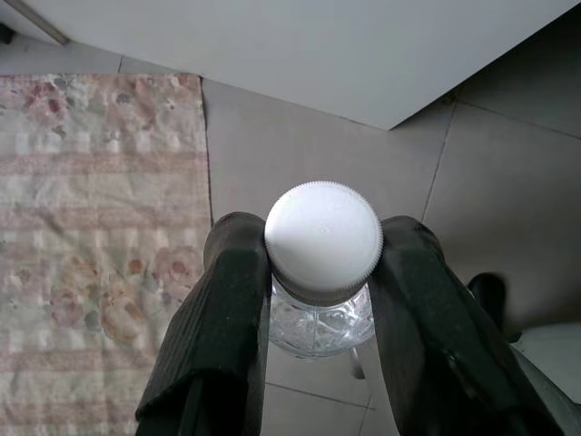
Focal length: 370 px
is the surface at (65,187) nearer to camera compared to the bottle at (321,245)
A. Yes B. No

B

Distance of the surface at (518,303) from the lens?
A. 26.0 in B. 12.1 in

A

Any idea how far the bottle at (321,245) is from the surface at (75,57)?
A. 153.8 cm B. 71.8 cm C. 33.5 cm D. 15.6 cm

B

